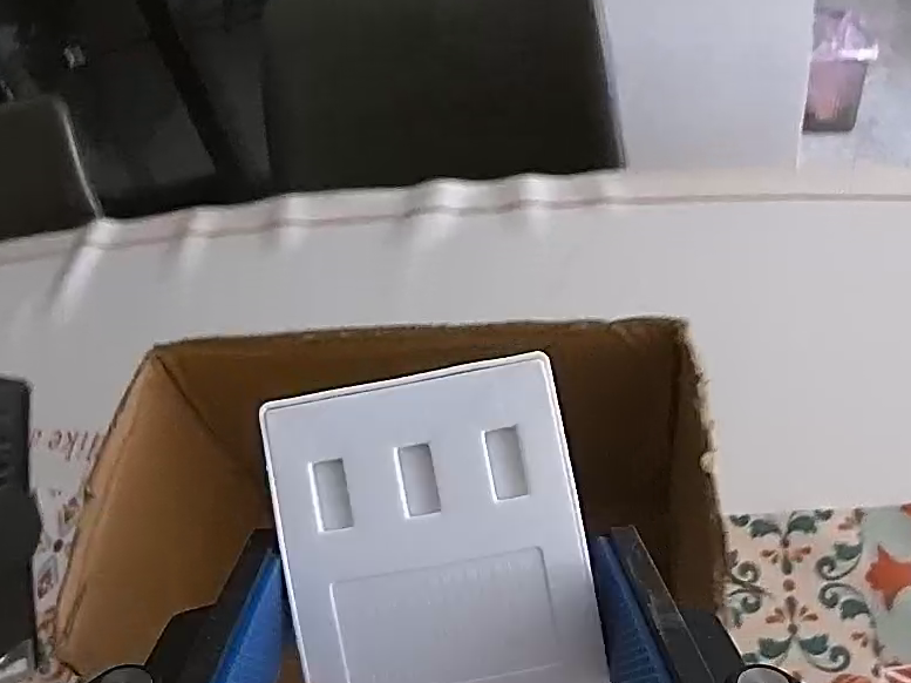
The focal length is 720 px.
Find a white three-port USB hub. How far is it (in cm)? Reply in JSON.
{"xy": [443, 588], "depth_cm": 10.8}
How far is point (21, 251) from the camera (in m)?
0.682
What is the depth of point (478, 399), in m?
0.113
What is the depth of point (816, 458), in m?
0.368
